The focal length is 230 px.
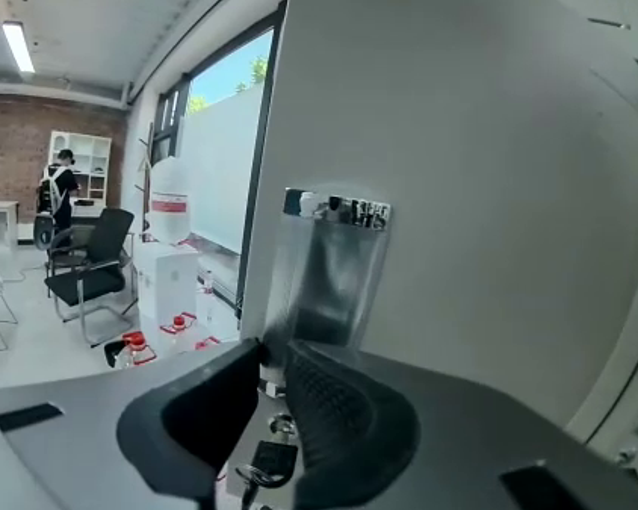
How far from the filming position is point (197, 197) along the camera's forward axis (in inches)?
78.30

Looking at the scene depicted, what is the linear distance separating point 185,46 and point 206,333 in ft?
8.577

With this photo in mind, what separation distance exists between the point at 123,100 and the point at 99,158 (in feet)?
3.841

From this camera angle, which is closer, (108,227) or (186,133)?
(108,227)

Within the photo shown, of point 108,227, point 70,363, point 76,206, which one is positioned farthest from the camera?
point 76,206

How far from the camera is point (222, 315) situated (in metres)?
1.559

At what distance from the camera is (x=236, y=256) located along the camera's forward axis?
171.2 centimetres

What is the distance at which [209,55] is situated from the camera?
1.655 m

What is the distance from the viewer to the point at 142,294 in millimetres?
1189

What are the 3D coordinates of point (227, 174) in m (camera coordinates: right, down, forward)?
(-0.723, -0.645, 1.661)

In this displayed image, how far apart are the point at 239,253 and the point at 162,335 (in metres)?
0.813

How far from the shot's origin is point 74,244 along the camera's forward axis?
153.0cm

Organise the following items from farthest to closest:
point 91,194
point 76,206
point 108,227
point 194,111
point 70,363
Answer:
point 91,194 > point 76,206 > point 194,111 > point 108,227 > point 70,363

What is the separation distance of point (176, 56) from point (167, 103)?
49.41 inches

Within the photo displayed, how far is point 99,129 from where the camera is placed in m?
2.519

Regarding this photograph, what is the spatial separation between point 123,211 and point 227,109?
1.250 m

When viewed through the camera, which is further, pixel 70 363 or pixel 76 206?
pixel 76 206

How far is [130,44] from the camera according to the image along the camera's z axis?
1.504 metres

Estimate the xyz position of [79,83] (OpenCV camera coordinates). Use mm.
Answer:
(-3876, -2846, 1858)

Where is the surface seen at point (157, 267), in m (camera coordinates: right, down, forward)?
(-0.884, 0.087, 1.075)

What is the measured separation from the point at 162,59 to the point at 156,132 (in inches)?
50.15

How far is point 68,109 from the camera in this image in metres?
1.958

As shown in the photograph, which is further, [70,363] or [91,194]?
[91,194]
